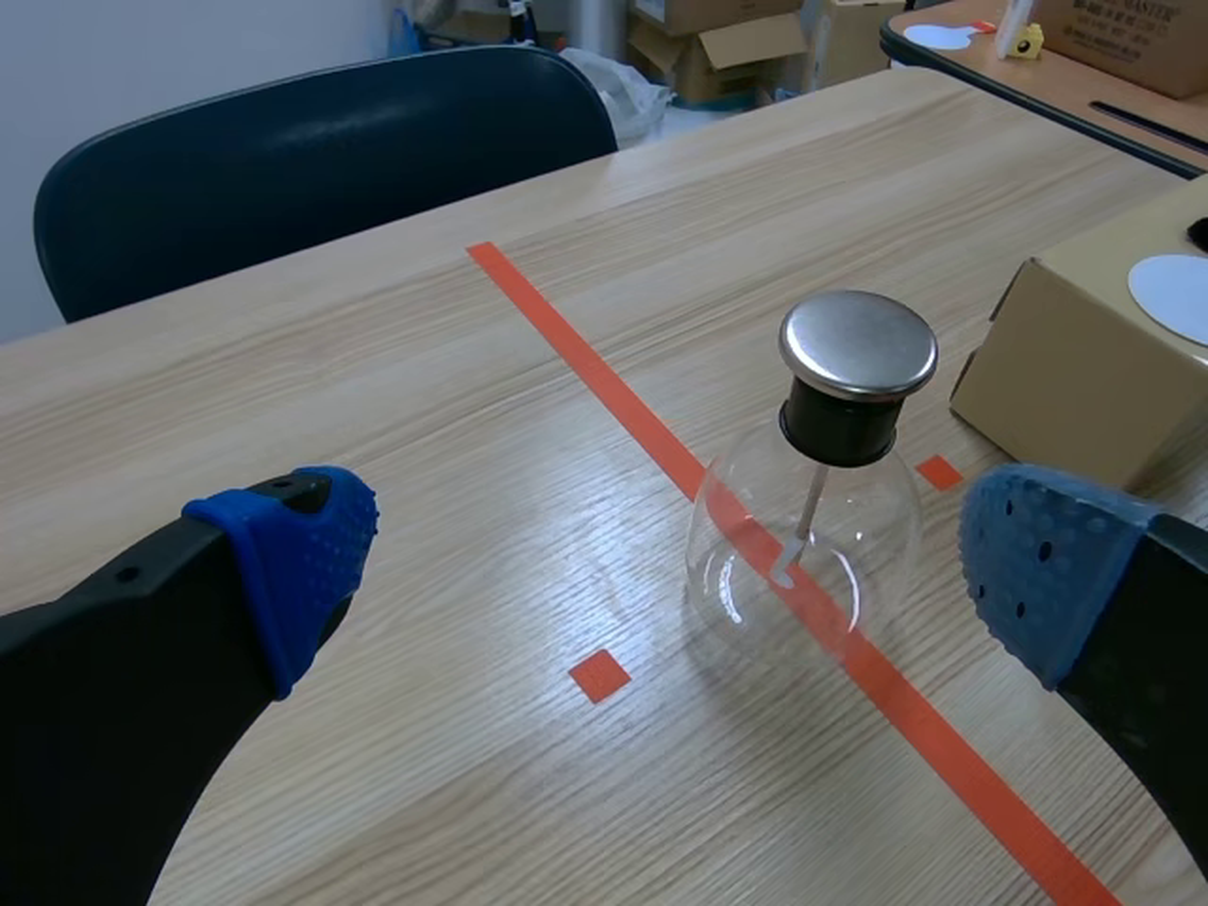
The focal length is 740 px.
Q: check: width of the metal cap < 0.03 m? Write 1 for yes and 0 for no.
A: 0
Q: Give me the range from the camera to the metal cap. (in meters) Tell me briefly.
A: 0.232 m or so.
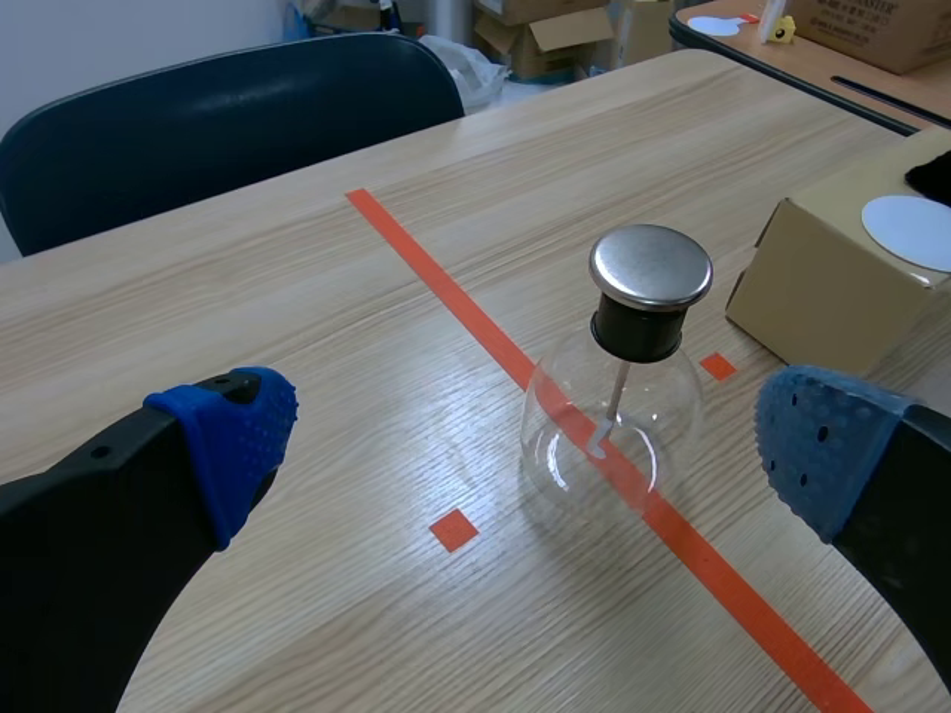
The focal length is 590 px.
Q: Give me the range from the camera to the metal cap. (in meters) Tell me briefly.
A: 0.233 m or so.
